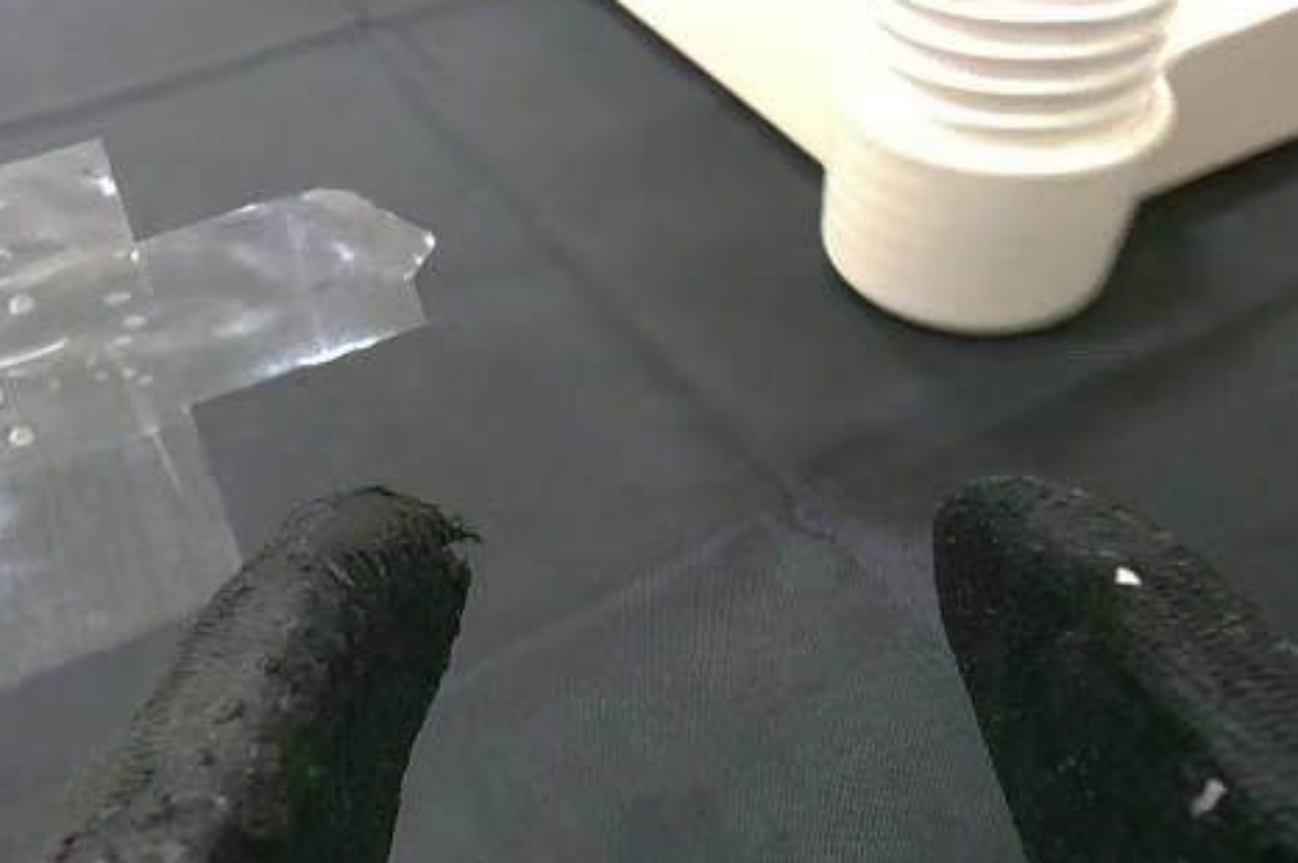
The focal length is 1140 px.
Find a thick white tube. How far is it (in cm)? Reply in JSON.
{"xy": [1004, 96], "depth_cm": 17.3}
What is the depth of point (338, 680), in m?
0.072
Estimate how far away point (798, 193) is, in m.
0.241
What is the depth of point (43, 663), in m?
0.169
